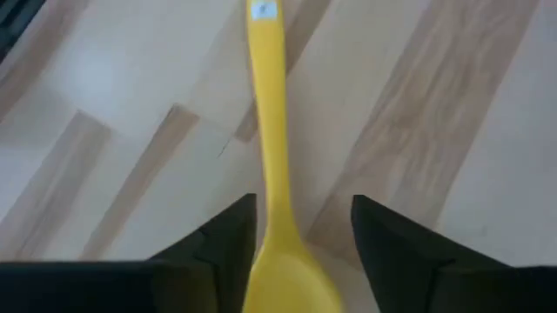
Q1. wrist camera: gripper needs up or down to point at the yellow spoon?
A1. down

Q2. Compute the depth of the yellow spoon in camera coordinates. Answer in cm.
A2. 10.8 cm

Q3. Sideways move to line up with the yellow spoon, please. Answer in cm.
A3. left by 0.6 cm

